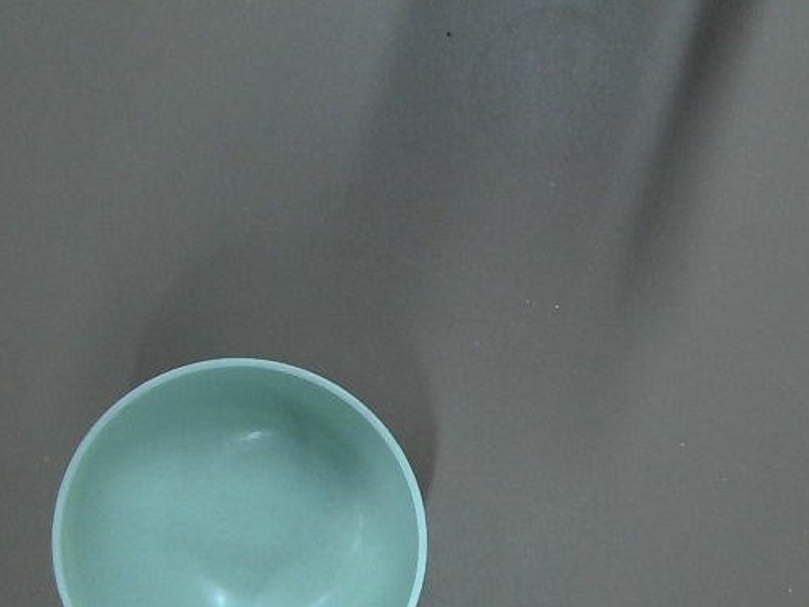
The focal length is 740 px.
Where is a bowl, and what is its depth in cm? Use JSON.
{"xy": [241, 513], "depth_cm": 31.5}
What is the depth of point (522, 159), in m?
0.318
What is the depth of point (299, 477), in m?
0.316
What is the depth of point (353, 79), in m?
0.315
